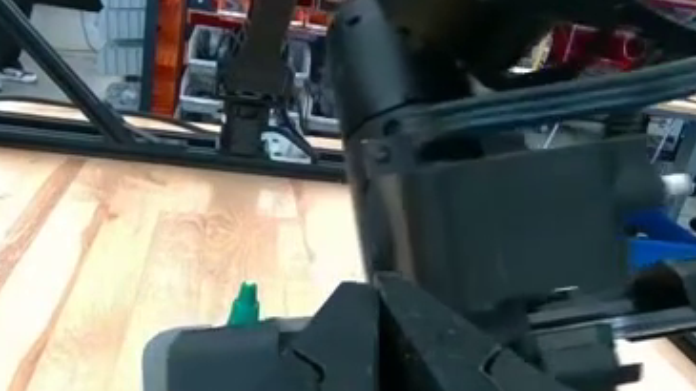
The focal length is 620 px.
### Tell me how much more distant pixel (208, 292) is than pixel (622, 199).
33.3 centimetres.

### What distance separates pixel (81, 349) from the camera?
38.7 centimetres.

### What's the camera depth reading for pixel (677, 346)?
53.3 centimetres.

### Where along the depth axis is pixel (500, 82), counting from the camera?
18.8 centimetres.

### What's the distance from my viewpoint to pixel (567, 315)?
19.3 centimetres.

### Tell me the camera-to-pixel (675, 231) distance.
263.4 centimetres.

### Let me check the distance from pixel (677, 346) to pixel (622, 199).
46.2 centimetres.

